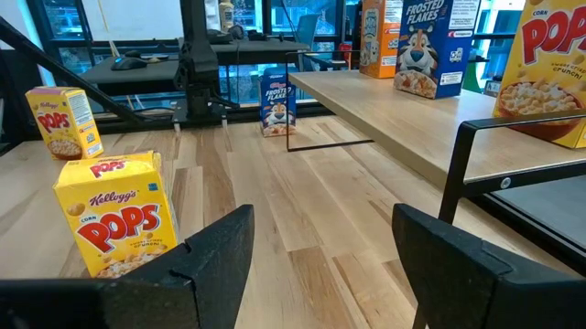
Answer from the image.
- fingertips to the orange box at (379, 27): 40.8 centimetres
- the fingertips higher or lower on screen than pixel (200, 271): Higher
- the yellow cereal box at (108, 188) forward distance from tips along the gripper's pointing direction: 11.2 centimetres
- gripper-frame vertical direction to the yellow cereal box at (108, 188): Down
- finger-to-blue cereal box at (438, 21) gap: 30.0 centimetres
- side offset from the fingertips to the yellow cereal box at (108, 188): Left by 16.0 centimetres
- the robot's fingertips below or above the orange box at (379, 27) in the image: Below
